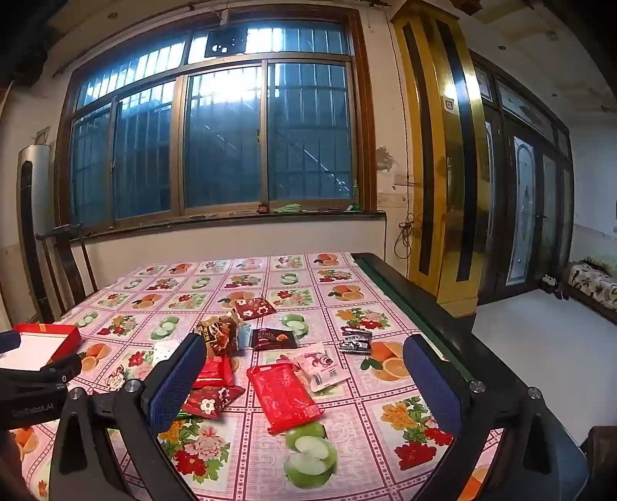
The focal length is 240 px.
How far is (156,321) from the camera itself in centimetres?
40.4

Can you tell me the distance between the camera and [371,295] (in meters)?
0.514

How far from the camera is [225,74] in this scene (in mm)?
1245

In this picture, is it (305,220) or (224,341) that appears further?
(305,220)

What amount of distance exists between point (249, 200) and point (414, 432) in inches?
60.51

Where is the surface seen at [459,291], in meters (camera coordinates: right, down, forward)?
(1.010, 0.170, 1.305)

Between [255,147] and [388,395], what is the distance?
156.7 centimetres

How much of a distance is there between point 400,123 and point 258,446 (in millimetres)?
1764

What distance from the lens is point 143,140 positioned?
1339mm

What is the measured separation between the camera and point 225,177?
1457 millimetres

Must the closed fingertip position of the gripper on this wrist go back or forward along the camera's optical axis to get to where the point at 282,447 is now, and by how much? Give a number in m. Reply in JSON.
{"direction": "forward", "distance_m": 0.048}

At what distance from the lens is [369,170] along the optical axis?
1405 millimetres

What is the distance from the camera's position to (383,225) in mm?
1509

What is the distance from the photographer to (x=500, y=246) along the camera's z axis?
5.398 ft

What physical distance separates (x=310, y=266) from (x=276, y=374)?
47.4cm

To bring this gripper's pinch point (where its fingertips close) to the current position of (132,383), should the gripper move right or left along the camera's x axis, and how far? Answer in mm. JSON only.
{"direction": "left", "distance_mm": 62}

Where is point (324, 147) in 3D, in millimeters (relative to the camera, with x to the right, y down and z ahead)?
(139, -839, 1520)

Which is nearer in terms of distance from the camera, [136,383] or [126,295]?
[136,383]

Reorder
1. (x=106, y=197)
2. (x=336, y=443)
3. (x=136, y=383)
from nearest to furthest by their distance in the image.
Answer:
(x=136, y=383) → (x=336, y=443) → (x=106, y=197)

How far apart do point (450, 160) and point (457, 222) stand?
370 mm

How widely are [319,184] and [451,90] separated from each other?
3.796 feet

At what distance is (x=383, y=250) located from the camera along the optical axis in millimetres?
1562

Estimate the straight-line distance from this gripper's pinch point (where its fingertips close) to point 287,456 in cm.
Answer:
14.6

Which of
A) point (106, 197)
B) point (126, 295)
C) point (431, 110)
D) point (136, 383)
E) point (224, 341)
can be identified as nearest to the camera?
point (136, 383)

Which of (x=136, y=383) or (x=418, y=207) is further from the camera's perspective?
(x=418, y=207)

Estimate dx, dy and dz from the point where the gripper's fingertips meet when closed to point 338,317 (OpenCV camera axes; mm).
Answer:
(61, 59, 298)

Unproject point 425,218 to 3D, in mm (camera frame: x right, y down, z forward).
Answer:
(782, -307, 1380)
